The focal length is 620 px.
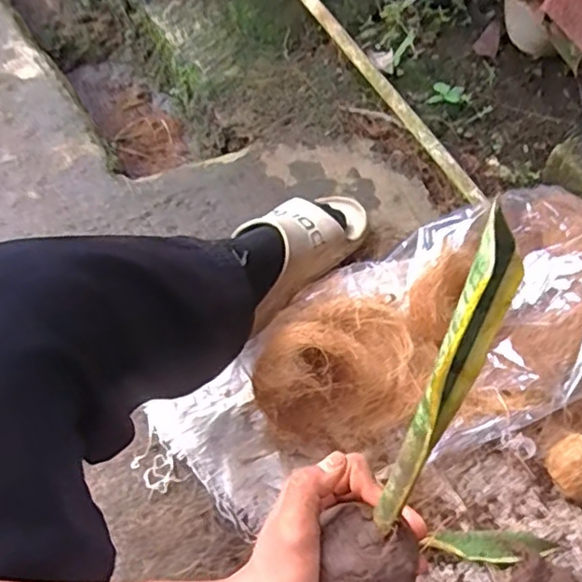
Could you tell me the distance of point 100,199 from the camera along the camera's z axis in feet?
3.08

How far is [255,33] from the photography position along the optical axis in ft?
3.78

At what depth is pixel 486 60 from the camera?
1124mm

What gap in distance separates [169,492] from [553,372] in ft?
1.56

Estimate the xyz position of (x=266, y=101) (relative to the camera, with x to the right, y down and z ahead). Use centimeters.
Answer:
(-3.8, -31.1, 105.9)

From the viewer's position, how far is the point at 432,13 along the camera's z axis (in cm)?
115.7

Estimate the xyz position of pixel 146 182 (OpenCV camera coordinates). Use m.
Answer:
(-0.213, -0.159, 0.952)

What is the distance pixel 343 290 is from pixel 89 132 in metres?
0.49

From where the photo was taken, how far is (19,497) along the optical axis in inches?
18.98

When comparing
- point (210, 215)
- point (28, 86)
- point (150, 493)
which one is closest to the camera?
point (150, 493)

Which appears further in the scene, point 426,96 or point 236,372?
point 426,96

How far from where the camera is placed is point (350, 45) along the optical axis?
1.04 m

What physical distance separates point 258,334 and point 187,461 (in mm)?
183

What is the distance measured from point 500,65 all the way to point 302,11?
36.1cm

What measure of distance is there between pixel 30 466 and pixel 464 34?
1.04m

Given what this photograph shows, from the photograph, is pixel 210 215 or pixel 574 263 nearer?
pixel 574 263

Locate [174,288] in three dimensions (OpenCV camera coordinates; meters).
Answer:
(-0.096, -0.001, 0.524)

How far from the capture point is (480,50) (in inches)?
44.93

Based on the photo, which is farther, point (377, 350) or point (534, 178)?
point (534, 178)

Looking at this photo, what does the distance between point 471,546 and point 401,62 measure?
2.605ft

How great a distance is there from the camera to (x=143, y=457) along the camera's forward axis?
28.35 inches

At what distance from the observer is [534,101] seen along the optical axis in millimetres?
1082

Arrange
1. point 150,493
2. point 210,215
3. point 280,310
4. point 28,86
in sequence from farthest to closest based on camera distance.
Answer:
point 28,86, point 210,215, point 280,310, point 150,493
